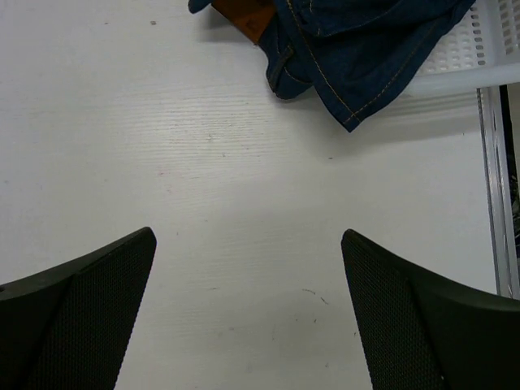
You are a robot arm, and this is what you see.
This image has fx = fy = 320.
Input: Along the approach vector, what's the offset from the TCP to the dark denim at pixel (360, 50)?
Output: 19.2 centimeters.
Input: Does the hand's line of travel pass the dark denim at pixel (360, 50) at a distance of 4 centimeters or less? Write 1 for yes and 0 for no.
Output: 0
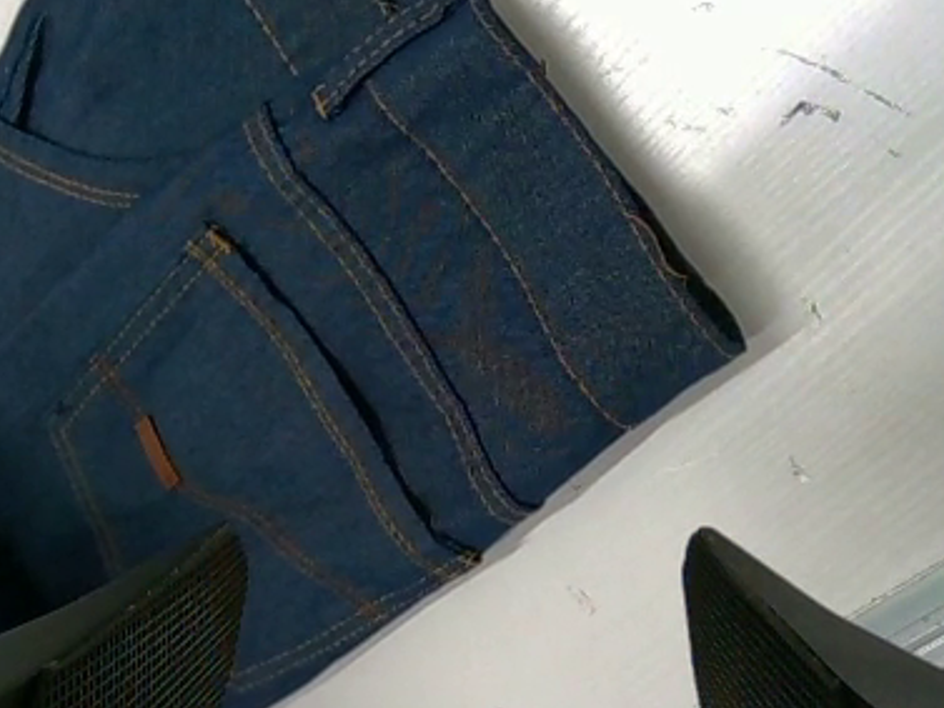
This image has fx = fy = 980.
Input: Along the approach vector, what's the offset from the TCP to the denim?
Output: 17.3 centimeters.
